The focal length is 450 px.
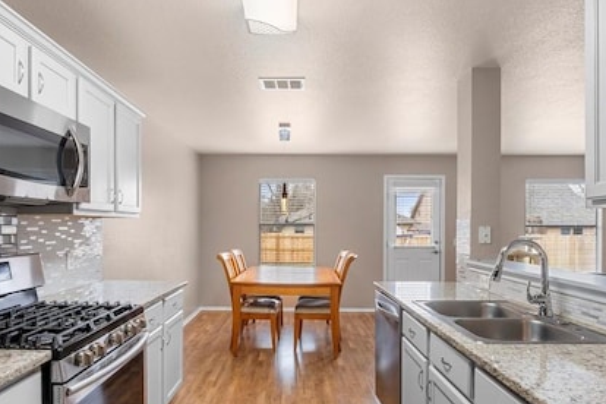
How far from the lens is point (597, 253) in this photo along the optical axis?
674 centimetres

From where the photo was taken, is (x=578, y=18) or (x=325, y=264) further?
(x=325, y=264)

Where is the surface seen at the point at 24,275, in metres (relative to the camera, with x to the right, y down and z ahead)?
(-1.37, 0.37, 2.14)

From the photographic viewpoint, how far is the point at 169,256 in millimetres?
5138

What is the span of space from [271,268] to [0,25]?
388cm

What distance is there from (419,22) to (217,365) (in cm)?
311

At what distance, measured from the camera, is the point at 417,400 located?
207cm

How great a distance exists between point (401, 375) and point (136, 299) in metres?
1.52

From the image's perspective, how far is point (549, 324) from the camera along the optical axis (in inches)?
71.0

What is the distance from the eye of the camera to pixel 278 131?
509 centimetres

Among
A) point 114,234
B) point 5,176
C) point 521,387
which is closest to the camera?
point 521,387

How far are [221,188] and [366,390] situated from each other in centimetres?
414

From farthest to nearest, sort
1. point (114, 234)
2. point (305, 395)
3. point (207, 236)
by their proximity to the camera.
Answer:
point (207, 236), point (114, 234), point (305, 395)

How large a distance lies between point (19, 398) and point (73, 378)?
22 cm

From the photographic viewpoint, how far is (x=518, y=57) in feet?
10.0

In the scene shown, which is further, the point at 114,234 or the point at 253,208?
the point at 253,208

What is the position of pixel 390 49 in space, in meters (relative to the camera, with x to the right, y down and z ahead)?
(0.54, -0.94, 2.88)

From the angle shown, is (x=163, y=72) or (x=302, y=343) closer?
(x=163, y=72)

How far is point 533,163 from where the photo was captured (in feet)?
22.8

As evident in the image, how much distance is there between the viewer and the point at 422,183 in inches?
268

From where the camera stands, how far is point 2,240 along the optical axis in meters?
2.16

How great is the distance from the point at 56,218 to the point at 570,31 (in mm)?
3246

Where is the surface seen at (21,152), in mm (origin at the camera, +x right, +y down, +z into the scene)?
(-1086, -185, 1711)
